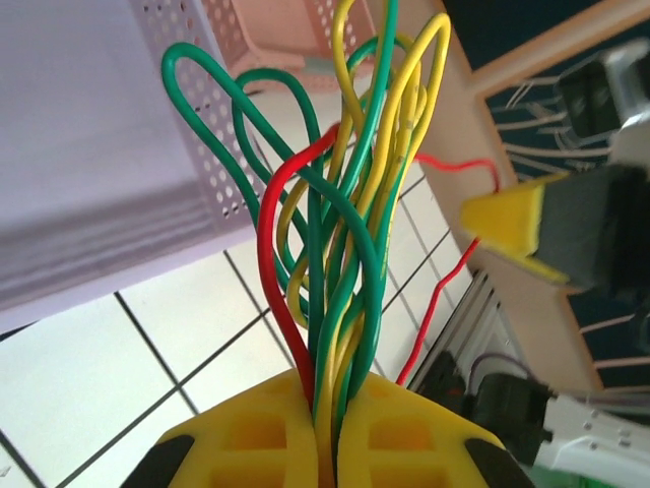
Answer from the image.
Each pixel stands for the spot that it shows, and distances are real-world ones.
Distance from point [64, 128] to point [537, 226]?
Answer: ~32.6 centimeters
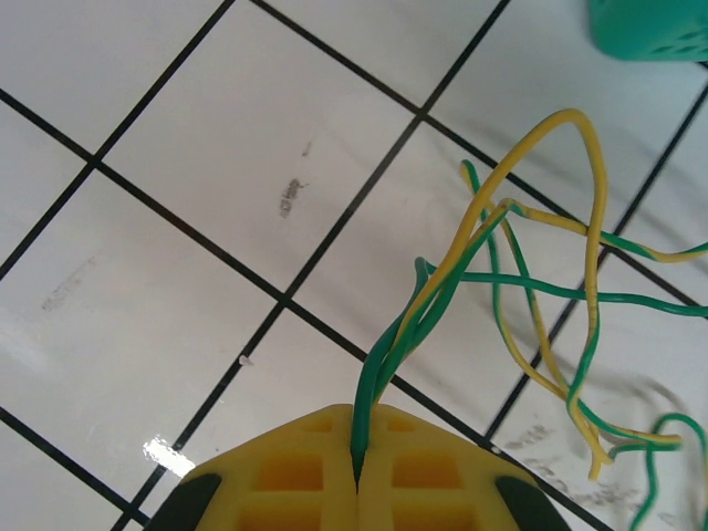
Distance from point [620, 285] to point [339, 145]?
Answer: ~13.5 centimeters
